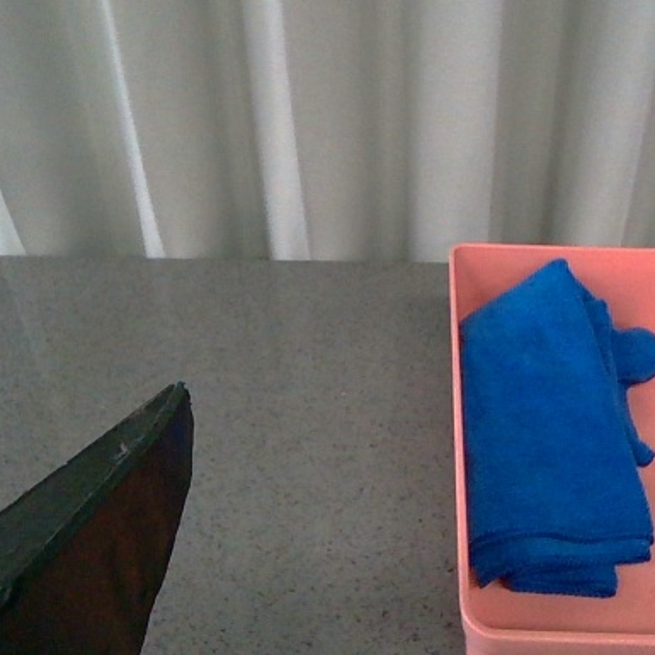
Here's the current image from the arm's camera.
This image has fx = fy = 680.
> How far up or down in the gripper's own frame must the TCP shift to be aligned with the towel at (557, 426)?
Down 0.233 meters.
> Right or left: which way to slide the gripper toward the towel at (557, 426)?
right
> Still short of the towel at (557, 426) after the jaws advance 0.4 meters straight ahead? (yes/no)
No.
